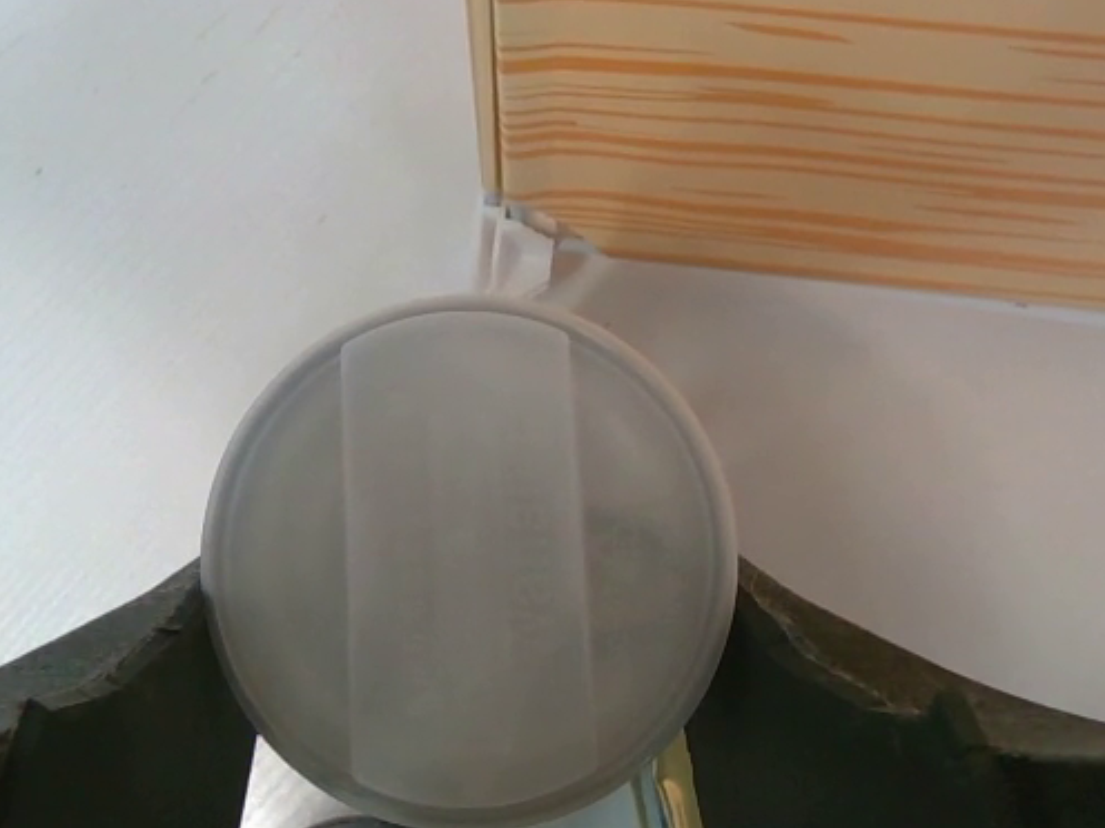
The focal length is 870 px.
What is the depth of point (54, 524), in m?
0.236
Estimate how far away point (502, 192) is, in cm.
19.9
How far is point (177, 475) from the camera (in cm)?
23.6
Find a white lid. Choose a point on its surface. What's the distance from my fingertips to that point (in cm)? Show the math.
Where the fingertips would meet: pixel (472, 547), depth ≈ 14.9 cm
White lid: pixel (468, 555), depth ≈ 10.9 cm
Forward = object depth - fingertip depth = 10.9 - 14.9 = -4.0 cm
Right of the fingertips ≈ 0.0 cm
Down from the fingertips ≈ -0.4 cm
Straight-line distance = √(forward² + right² + down²) = √((-4.0)² + 0.0² + (-0.4)²) = 4.0 cm
